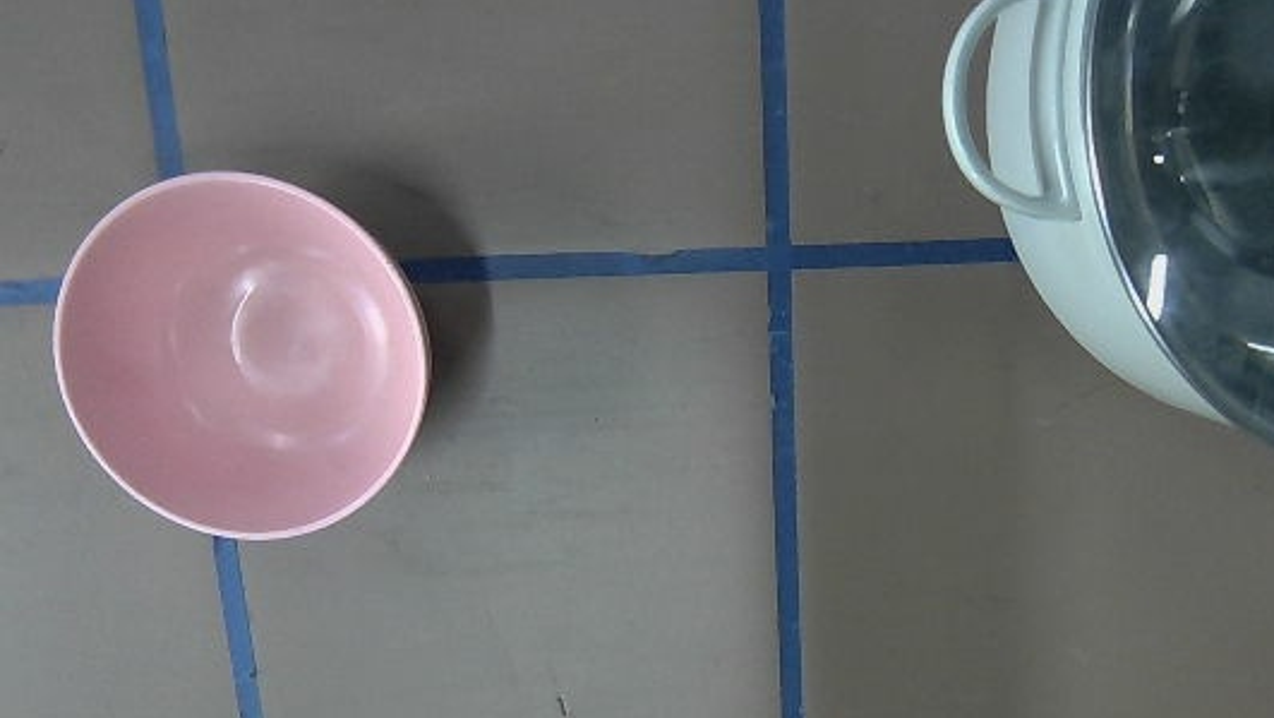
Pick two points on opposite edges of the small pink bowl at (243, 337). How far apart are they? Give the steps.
Physical size ~ 13.4 cm
Opposite edges: (103, 218), (376, 491)
Size in the image = sqrt((376 - 103)**2 + (491 - 218)**2) = 386 px
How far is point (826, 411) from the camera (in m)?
0.47
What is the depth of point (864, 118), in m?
0.44
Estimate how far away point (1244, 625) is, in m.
0.49
